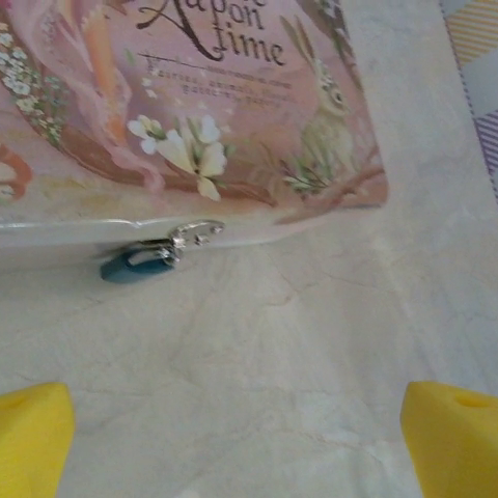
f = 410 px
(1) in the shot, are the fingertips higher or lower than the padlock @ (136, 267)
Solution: Lower.
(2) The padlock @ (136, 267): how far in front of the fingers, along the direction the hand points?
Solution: About 7.8 cm.
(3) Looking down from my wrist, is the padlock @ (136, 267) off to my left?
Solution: yes
